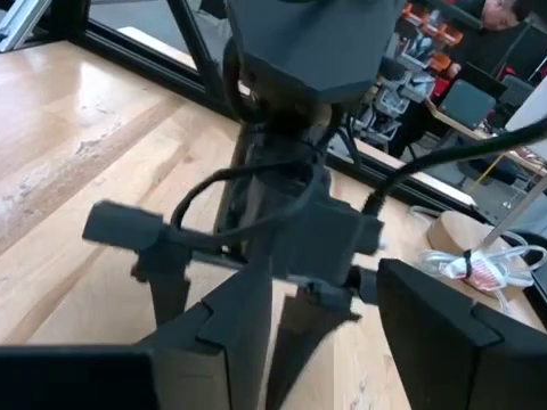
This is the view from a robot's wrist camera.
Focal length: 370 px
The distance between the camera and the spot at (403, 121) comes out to 2.095 m.
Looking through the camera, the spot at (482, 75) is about 1.887 m away.
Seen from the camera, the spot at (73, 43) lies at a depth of 0.524 m.
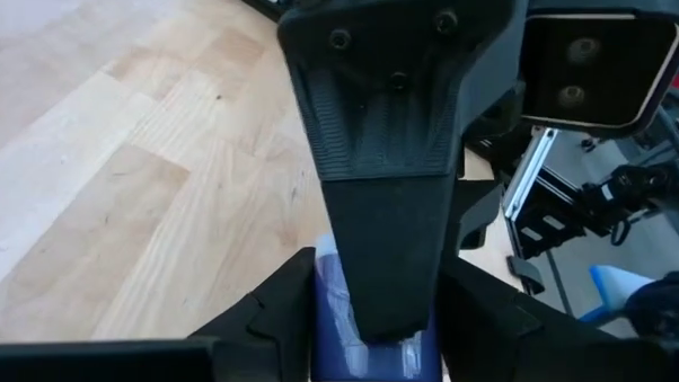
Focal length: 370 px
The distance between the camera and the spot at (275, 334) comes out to 0.060 m.
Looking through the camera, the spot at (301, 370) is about 0.078 m away.
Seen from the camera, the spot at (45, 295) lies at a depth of 0.173 m.
